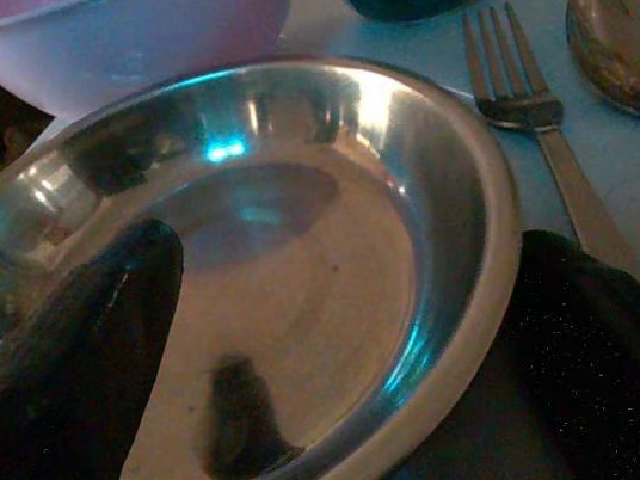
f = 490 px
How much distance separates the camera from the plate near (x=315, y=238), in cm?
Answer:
13.4 centimeters
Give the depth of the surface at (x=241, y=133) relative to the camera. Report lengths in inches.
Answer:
6.2 inches
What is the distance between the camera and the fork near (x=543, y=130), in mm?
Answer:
134 millimeters
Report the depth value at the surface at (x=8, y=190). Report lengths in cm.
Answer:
14.8 centimeters
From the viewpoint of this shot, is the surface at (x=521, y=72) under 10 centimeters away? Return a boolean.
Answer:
False
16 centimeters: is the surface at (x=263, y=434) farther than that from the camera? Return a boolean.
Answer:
False
